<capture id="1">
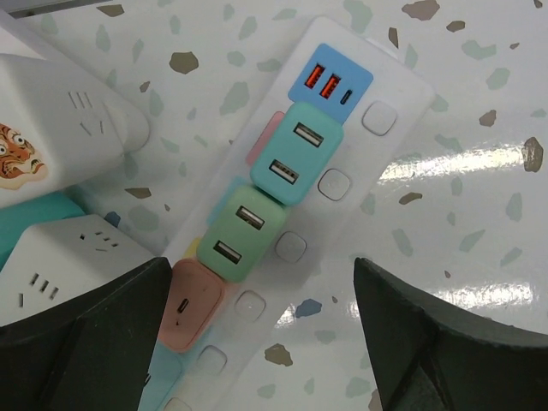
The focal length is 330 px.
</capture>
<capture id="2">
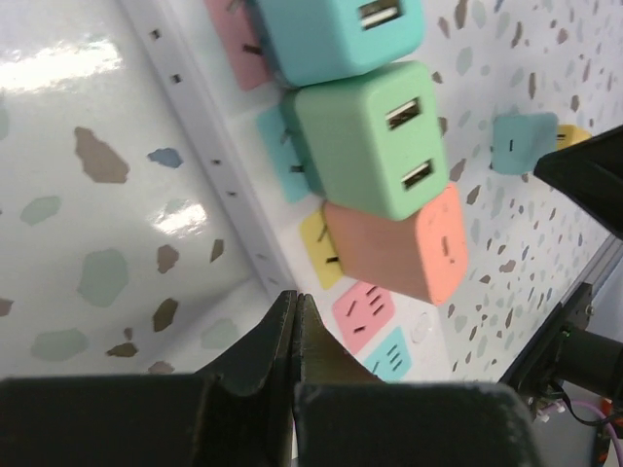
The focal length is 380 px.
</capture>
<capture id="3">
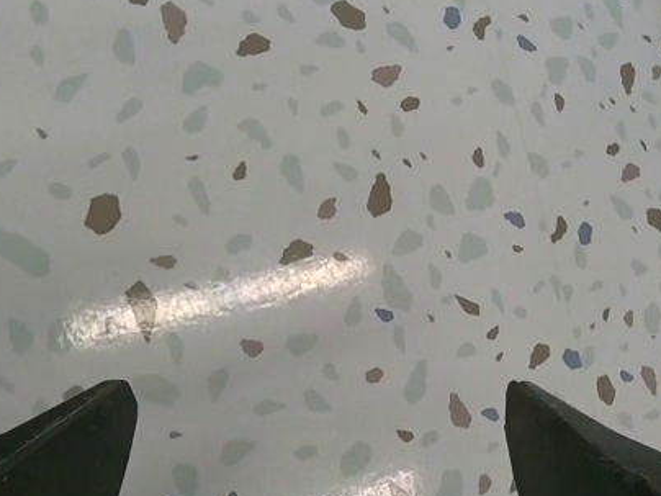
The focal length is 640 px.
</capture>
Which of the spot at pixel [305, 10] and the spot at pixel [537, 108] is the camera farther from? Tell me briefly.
The spot at pixel [537, 108].

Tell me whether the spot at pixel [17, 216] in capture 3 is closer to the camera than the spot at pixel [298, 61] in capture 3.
Yes

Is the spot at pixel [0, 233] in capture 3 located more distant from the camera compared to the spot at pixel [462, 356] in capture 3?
No

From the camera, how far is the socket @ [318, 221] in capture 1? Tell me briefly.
Depth: 19 centimetres.

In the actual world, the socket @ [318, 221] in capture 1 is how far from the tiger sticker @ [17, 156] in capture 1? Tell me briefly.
Best guess: 14 centimetres.

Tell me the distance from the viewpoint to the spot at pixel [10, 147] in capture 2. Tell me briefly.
Close to 11 centimetres.

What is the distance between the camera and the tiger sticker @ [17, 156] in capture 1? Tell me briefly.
The depth is 13 centimetres.

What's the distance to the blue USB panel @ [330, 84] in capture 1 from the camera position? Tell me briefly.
18 centimetres or so.

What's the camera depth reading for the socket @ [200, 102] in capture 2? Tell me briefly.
Its depth is about 12 centimetres.

